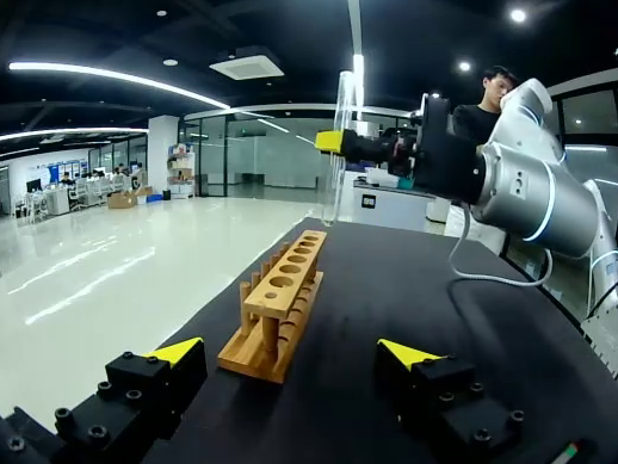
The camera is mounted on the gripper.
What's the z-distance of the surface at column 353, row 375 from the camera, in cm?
Approximately 22.0 cm.
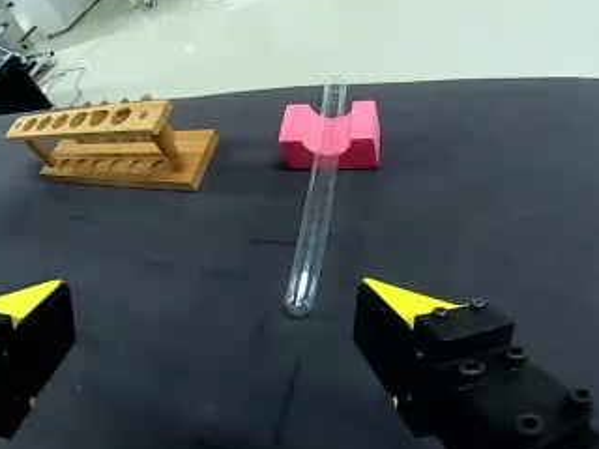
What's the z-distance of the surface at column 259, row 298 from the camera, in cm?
Approximately 28.6 cm.
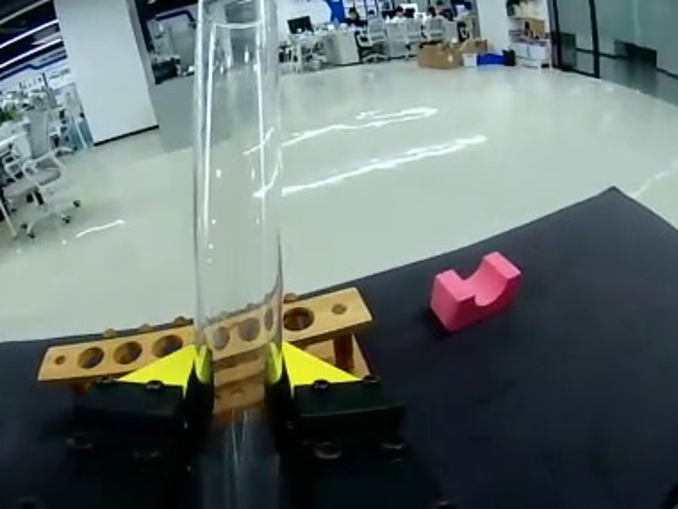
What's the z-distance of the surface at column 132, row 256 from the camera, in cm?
Approximately 195.3 cm.
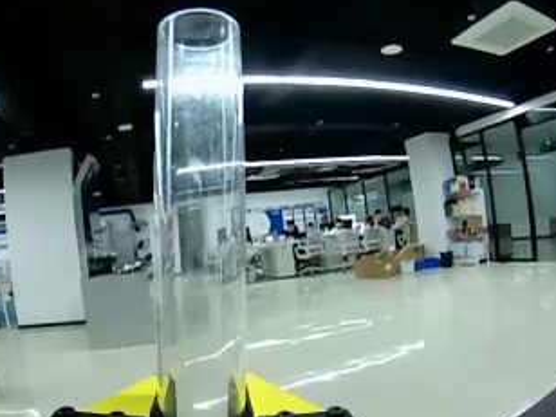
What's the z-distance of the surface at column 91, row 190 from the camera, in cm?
Approximately 517.7 cm.
